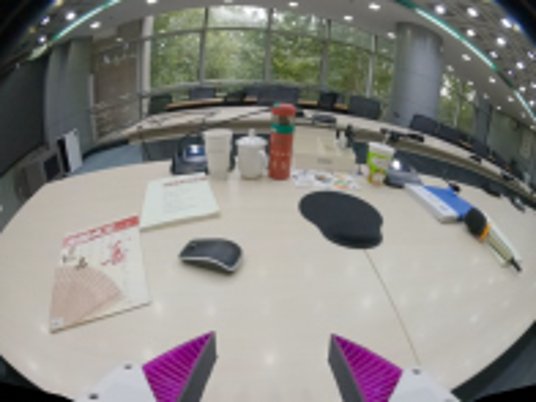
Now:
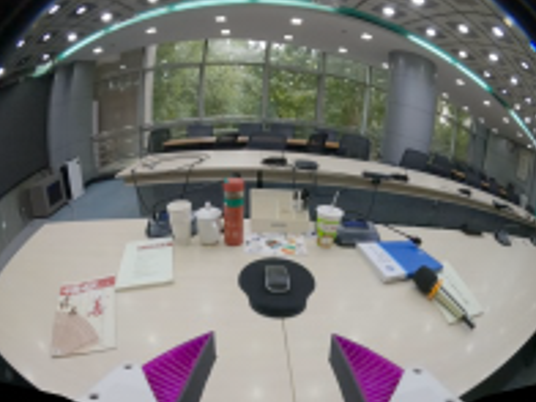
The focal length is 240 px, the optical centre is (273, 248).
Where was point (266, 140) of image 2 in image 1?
[275, 100]
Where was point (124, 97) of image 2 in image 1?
[120, 69]
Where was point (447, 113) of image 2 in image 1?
[450, 87]
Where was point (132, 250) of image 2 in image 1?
[157, 187]
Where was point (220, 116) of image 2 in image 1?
[221, 80]
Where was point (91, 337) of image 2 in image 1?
[110, 294]
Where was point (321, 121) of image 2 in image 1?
[325, 85]
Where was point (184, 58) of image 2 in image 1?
[184, 26]
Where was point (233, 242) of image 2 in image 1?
[280, 175]
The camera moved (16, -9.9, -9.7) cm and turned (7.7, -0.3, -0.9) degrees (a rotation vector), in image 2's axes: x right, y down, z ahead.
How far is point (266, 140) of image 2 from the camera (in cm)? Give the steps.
In image 1: (275, 100)
Lens distortion: too large to triangulate
Depth ~ 272.2 cm
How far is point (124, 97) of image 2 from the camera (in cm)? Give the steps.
In image 1: (120, 69)
Lens distortion: too large to triangulate
Depth ~ 371.9 cm
